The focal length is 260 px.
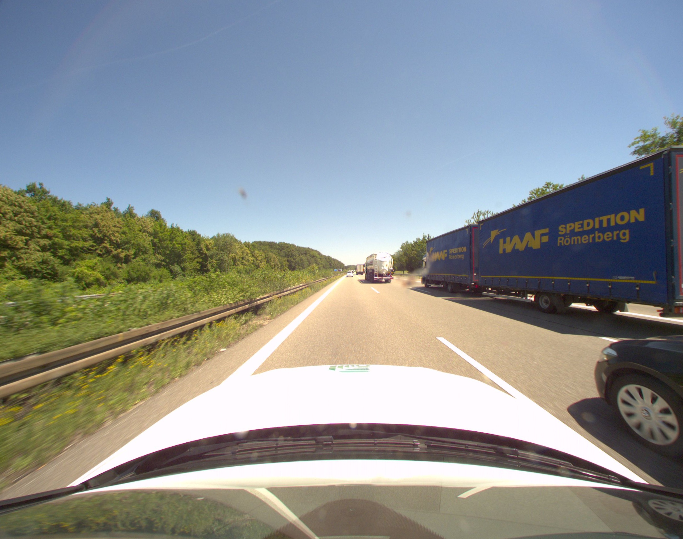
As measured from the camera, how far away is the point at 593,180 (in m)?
6.95

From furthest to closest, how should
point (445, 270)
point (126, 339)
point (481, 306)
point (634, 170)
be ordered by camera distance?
point (445, 270) → point (481, 306) → point (634, 170) → point (126, 339)

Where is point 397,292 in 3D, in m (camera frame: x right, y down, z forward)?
(3.47, 1.66, 17.42)

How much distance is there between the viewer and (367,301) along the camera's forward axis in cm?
1250

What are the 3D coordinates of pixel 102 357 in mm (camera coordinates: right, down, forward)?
(-3098, 1121, 3252)

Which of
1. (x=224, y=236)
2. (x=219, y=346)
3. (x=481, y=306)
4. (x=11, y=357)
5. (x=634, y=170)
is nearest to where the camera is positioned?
(x=11, y=357)

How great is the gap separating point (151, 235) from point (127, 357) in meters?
61.9

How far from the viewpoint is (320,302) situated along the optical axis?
12.7 metres

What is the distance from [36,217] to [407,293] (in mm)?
43499

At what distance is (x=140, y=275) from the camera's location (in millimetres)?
34540

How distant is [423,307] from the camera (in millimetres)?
10376

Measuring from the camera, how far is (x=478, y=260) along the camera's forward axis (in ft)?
42.9

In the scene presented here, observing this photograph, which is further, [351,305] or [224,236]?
[224,236]

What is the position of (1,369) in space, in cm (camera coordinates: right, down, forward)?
(-306, 89, 227)

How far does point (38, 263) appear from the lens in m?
28.3

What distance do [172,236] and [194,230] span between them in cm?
2148

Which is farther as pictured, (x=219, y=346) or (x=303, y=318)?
(x=303, y=318)

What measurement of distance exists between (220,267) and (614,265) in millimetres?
56066

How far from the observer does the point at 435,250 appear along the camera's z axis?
1917 cm

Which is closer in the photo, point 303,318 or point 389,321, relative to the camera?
point 389,321

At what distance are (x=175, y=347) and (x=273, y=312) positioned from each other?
13.8 feet

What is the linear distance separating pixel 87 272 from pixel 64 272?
220 cm

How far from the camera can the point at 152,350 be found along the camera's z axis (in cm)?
429
